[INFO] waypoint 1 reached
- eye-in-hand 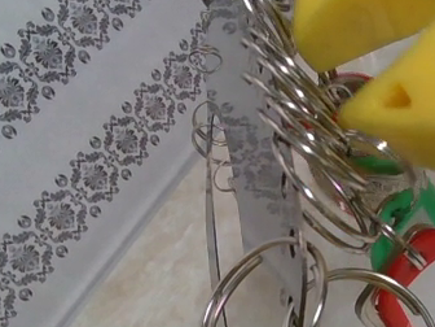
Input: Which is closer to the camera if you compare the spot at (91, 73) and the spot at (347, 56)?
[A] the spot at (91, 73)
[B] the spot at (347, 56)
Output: B
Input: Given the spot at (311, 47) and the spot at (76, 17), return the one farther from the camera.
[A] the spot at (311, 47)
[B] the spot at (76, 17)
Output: B
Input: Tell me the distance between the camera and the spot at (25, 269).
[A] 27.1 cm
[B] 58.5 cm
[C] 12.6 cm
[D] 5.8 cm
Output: B
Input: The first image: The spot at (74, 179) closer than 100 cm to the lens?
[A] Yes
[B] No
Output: A
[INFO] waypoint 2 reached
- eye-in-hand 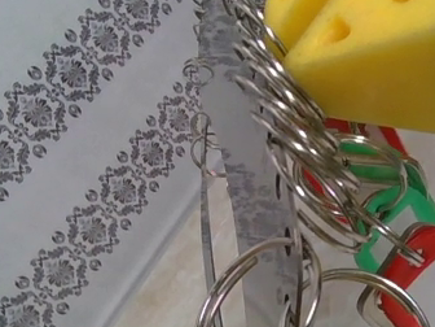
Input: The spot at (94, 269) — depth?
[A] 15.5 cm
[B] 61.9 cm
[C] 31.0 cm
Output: B
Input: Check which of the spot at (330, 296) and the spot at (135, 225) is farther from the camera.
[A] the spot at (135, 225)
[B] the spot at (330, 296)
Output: A
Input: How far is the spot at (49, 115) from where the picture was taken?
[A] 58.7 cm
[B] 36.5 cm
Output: A
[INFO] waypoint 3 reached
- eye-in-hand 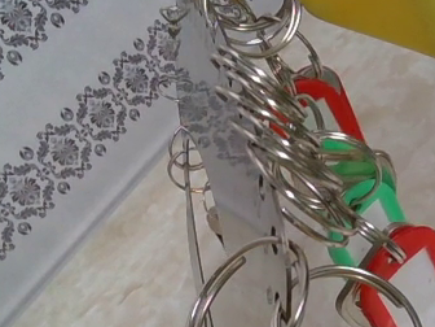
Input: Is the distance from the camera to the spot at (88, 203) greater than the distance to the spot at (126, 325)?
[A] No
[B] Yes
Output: B
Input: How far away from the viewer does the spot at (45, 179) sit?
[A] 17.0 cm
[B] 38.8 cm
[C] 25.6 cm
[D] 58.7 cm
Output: D
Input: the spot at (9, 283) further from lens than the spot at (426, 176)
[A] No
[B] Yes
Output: B
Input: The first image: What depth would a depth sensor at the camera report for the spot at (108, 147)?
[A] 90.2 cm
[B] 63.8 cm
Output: B
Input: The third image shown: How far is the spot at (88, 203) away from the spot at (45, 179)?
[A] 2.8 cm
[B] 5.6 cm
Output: B
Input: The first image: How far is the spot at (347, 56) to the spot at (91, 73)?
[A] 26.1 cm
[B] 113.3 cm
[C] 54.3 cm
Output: C
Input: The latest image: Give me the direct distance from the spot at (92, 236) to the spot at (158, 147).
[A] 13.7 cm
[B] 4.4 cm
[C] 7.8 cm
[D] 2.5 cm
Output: A
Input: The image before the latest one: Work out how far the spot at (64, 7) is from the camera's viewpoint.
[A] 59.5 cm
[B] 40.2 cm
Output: A
